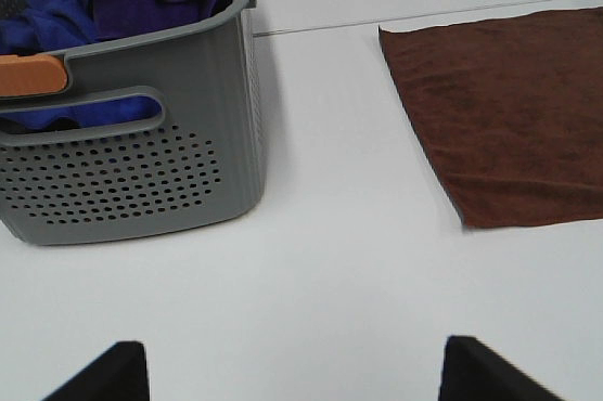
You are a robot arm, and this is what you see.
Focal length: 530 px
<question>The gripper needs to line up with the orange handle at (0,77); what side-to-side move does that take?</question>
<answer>About 17.0 centimetres left.</answer>
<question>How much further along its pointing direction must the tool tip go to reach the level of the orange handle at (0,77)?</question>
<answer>About 23.6 centimetres.</answer>
